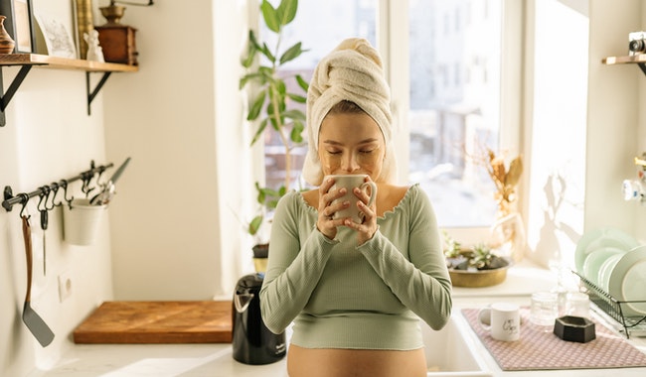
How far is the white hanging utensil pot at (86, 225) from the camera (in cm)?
186.8
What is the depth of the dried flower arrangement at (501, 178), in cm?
265.2
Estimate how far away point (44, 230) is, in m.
1.714
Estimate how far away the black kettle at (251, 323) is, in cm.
186.3
